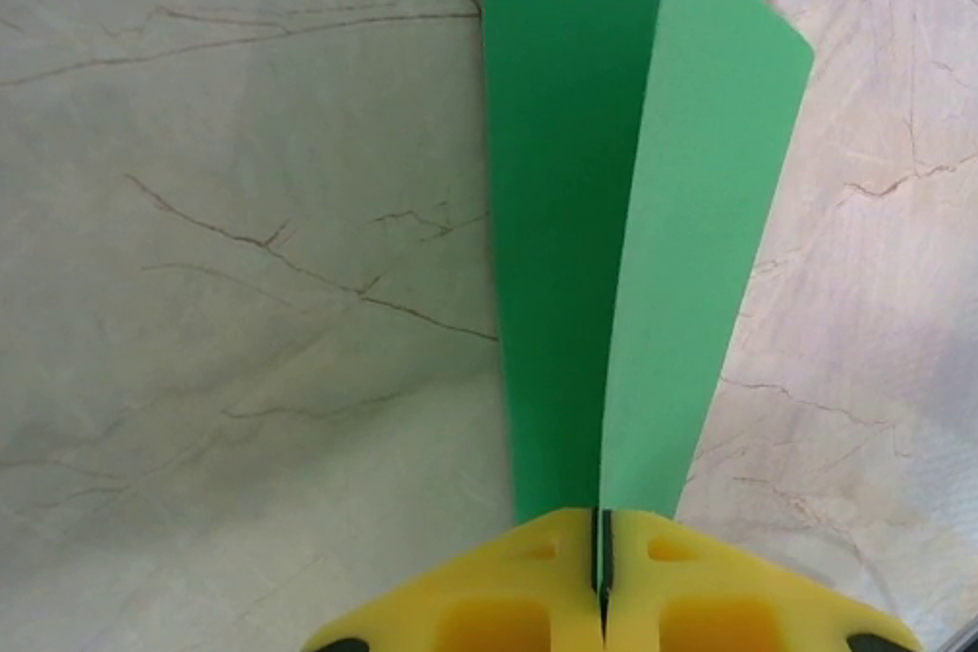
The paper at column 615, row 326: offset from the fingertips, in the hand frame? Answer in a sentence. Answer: I'd say 0.1 inches to the right, 0.5 inches up and 1.4 inches forward.
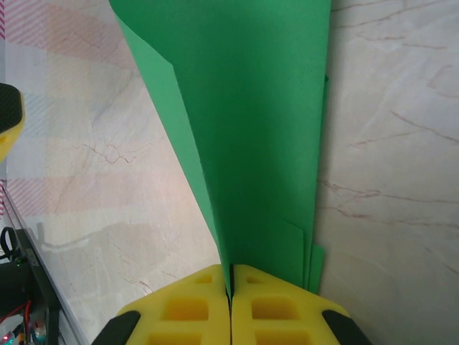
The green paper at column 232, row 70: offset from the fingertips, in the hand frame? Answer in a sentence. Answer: I'd say 0.0 inches to the right, 2.5 inches up and 1.0 inches forward.
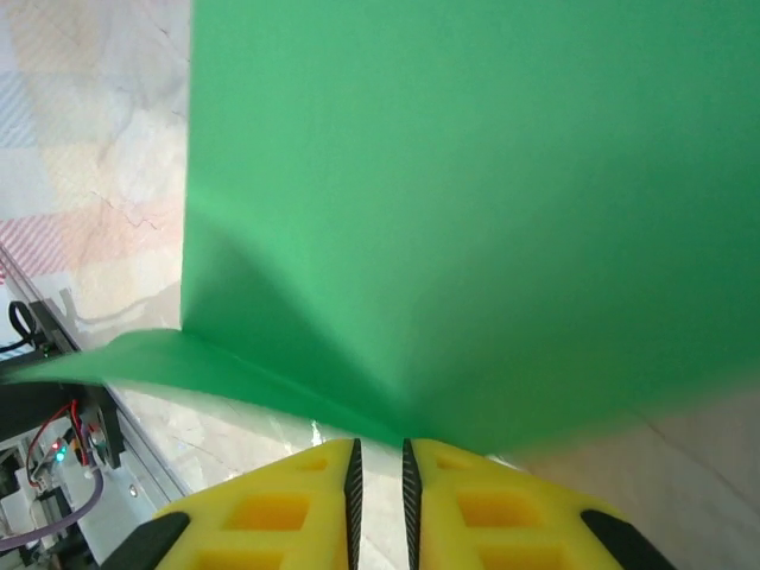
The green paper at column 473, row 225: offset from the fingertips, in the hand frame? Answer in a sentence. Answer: I'd say 0.6 inches to the right, 1.8 inches up and 0.4 inches forward.
